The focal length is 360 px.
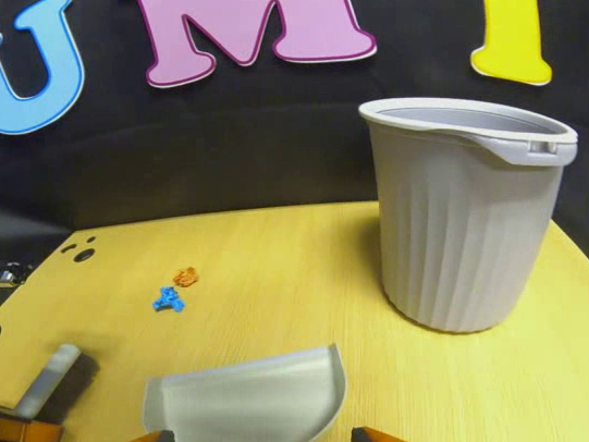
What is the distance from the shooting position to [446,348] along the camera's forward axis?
0.345 metres

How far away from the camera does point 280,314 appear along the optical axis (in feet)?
1.426

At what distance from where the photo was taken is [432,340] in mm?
362

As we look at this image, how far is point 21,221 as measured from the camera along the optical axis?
0.702 m

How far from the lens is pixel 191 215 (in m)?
0.743

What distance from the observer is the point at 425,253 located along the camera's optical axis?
1.090 ft

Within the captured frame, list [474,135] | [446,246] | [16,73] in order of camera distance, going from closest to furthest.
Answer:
[474,135], [446,246], [16,73]

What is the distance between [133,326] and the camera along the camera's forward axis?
43.4cm

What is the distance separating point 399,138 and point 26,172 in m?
0.781

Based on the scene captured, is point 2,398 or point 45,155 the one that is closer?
point 2,398

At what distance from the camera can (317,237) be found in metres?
0.611

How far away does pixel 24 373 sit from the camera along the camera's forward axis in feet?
1.142

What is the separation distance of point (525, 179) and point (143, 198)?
0.698 metres

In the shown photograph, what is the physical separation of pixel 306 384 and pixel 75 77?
699 millimetres

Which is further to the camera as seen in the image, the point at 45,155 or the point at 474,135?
the point at 45,155

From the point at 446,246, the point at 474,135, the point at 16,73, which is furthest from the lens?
the point at 16,73

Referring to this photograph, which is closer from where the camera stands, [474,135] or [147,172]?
[474,135]

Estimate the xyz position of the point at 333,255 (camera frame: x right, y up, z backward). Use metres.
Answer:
(0.063, -0.061, -0.555)

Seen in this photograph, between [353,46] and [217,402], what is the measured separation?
599 mm

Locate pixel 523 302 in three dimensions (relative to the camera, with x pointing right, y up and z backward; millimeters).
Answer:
(319, -106, -395)

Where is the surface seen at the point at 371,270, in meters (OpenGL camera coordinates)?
(0.116, -0.080, -0.504)

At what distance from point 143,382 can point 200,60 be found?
564mm

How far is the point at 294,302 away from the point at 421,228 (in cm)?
21.6
